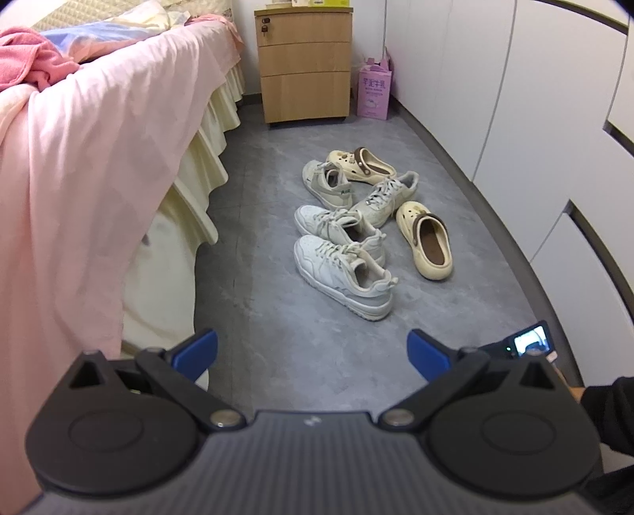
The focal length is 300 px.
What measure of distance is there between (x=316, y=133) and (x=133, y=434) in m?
1.350

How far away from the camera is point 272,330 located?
2.120 feet

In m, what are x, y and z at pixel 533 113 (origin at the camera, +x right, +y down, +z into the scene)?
(0.539, -0.369, 0.498)

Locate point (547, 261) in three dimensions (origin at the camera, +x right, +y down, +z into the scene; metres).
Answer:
(0.579, -0.006, 0.558)

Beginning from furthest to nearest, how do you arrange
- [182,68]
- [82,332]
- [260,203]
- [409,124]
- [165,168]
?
1. [409,124]
2. [260,203]
3. [182,68]
4. [165,168]
5. [82,332]

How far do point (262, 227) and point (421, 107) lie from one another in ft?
2.912

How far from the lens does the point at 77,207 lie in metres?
0.220

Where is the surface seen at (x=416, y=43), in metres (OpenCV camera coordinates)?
(0.450, -0.965, 0.962)

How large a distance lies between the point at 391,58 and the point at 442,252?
1.198 m

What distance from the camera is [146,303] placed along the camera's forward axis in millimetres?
352

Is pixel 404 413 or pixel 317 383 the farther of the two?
pixel 317 383

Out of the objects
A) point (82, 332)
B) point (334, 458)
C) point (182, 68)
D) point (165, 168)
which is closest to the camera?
point (334, 458)

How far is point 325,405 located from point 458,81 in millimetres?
1051

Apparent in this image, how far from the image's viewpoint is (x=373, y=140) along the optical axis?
3.955ft

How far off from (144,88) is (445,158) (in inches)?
41.67

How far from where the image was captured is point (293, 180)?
1.005 meters

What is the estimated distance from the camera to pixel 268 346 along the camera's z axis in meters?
0.623

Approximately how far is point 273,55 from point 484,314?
1.206 metres

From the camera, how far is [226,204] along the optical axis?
0.929m

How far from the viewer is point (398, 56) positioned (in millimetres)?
1172

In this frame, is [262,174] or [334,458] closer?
[334,458]

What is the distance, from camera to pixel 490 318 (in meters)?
0.642

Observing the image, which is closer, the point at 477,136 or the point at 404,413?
the point at 404,413
